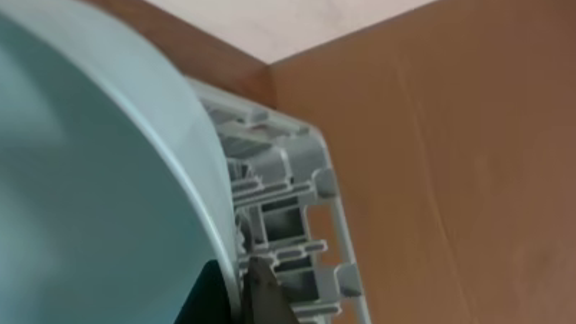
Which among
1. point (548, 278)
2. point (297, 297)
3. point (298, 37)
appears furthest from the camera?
point (298, 37)

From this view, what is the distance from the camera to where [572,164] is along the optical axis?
1.802 feet

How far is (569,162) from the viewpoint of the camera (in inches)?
21.67

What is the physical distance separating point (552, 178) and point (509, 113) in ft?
0.273

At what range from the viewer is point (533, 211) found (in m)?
0.561

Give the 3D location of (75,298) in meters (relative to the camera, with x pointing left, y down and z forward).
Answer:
(0.065, 0.042, 0.138)

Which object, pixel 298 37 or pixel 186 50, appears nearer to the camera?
pixel 186 50

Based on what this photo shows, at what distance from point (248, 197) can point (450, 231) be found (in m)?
0.268

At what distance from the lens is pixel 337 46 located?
25.70 inches

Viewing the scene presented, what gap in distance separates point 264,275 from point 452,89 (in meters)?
0.560

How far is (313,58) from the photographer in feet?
2.179

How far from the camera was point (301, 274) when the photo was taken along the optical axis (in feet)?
1.551

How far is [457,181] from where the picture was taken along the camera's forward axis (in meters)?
0.591

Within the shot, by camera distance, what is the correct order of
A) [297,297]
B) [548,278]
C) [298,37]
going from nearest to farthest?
[297,297] < [548,278] < [298,37]

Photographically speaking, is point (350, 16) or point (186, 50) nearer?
point (186, 50)

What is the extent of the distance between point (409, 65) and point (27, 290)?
55.9 centimetres

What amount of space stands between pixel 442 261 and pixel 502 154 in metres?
0.145

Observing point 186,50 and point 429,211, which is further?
point 429,211

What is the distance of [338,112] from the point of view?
25.50 inches

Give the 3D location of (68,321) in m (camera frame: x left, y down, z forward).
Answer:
(0.067, 0.049, 0.137)

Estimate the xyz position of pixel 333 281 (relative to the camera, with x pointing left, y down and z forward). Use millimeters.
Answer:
(-41, 114, 467)

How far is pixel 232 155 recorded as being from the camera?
1.484 feet

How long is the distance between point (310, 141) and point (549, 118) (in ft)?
0.923
